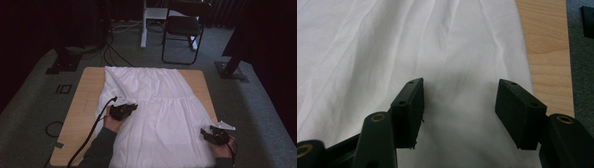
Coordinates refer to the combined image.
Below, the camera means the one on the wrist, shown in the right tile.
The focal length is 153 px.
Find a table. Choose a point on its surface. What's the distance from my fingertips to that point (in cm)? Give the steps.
Where the fingertips would meet: pixel (457, 92), depth ≈ 11.2 cm
Table: pixel (547, 49), depth ≈ 13.8 cm
Forward = object depth - fingertip depth = 13.8 - 11.2 = 2.6 cm
Right of the fingertips ≈ 8.4 cm
Down from the fingertips ≈ -3.8 cm
Total distance = √(forward² + right² + down²) = √(2.6² + 8.4² + (-3.8)²) = 9.6 cm
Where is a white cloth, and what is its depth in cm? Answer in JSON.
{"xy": [402, 44], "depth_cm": 14.2}
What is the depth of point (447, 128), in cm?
9.4
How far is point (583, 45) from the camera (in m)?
0.916
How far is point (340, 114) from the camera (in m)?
0.114
